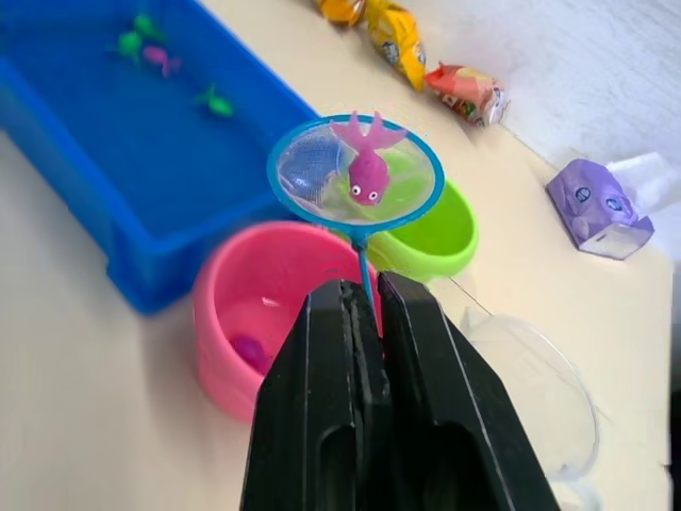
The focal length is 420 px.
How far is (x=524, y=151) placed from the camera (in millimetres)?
697

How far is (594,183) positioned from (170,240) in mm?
584

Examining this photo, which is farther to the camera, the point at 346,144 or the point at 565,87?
the point at 565,87

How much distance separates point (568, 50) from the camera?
62.4 centimetres

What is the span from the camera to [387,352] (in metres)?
0.073

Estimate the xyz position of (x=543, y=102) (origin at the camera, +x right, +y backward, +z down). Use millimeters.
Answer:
(334, -673, -244)

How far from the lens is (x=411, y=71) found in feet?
2.057

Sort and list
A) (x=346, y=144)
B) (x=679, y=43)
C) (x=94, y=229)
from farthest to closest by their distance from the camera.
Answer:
1. (x=679, y=43)
2. (x=94, y=229)
3. (x=346, y=144)

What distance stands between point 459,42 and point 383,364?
0.749 meters

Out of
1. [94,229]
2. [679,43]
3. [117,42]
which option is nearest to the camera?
[94,229]

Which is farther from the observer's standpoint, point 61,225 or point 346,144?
point 61,225

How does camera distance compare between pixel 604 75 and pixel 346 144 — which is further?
pixel 604 75

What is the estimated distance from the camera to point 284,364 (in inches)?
2.61

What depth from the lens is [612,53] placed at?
1.968 ft

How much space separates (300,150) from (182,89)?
27.3 cm

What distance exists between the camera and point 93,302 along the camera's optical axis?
0.264m

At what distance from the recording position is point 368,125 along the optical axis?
0.189 meters

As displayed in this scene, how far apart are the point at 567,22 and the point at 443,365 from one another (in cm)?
72.8

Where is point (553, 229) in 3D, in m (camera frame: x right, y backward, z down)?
(0.310, -0.596, -0.033)

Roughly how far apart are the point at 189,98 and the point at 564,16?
560 mm

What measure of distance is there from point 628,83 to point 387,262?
22.21 inches

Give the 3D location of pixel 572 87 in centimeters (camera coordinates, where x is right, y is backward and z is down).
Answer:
(36.7, -64.4, -25.7)

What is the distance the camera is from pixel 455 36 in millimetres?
688
